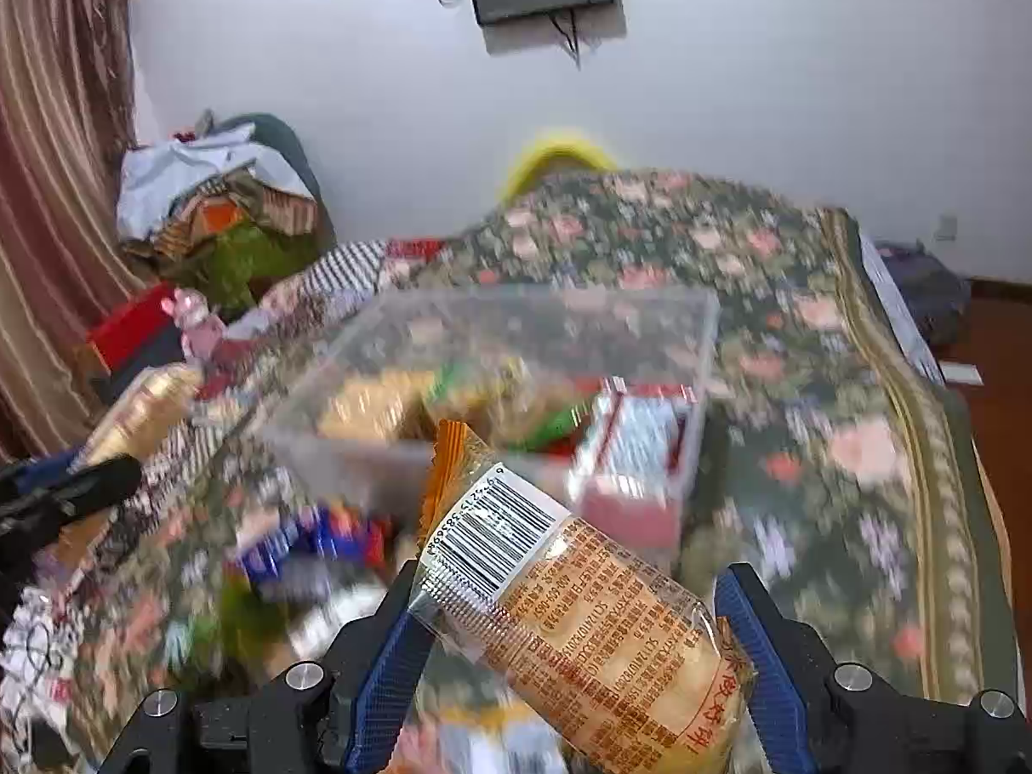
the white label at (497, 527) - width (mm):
24
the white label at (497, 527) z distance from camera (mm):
102
